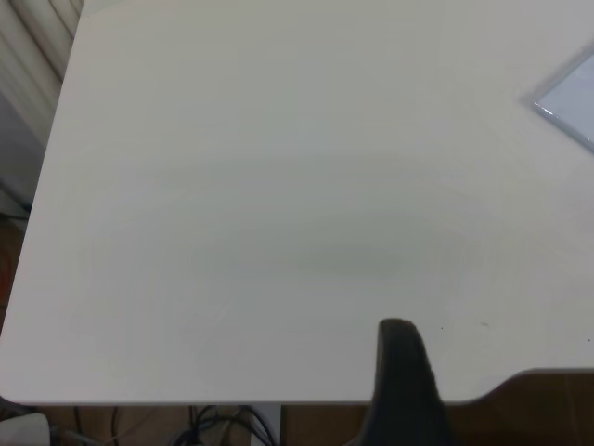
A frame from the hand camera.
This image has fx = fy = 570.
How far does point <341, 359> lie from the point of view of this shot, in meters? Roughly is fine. 0.46 m
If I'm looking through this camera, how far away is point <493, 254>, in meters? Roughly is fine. 0.49 m
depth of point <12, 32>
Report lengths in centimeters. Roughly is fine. 75 cm
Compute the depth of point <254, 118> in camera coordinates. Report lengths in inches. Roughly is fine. 23 in
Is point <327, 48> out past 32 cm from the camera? yes
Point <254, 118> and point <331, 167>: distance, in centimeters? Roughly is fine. 10 cm
